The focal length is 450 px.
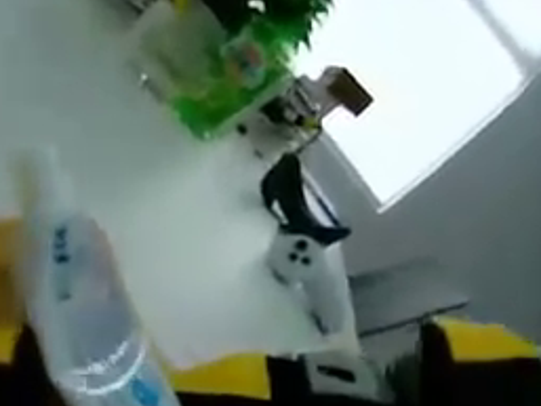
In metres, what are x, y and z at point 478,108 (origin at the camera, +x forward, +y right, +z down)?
(2.195, 1.160, -0.480)

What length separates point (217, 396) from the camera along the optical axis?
137 mm

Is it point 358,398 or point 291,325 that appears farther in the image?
point 291,325

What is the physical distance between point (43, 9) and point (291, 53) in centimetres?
35.3

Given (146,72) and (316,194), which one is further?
(316,194)

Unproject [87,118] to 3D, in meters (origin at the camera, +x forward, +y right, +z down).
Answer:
(0.328, -0.148, -0.065)

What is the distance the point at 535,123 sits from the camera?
2148mm

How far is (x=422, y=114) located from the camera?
224.7 cm

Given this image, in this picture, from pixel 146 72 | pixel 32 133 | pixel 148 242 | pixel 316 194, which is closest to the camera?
pixel 32 133

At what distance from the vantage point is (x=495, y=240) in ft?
7.384

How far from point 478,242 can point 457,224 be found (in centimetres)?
17.4

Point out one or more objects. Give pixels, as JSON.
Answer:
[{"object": "tube", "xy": [106, 360]}]

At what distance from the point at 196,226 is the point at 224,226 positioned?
2.81 inches

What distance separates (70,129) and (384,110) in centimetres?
216.5

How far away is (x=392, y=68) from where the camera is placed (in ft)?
7.348

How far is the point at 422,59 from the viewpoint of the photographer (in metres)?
2.211

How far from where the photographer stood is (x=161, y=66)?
1.841 ft

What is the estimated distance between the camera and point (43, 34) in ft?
1.116
